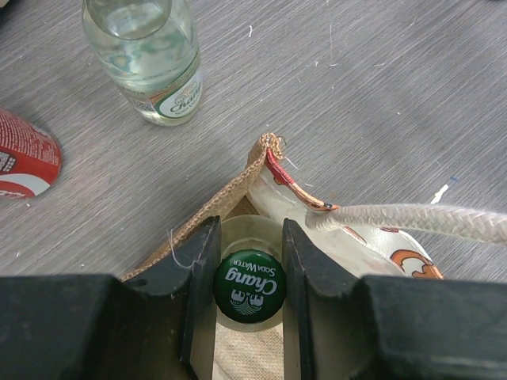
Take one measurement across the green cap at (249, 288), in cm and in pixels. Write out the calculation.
Actual size ≈ 2.6 cm
Opposite edges: (249, 249), (249, 323)
Size in the image = 323 - 249 = 74 px
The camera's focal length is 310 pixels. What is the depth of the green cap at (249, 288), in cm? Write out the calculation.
Depth = focal length · actual size / size in the image = 310 · 2.6 / 74 = 10.9 cm
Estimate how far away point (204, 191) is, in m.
0.282
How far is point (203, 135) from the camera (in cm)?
28.8
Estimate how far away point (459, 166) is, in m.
0.310
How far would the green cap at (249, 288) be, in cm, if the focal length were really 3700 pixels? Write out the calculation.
Depth = focal length · actual size / size in the image = 3700 · 2.6 / 74 = 130.0 cm
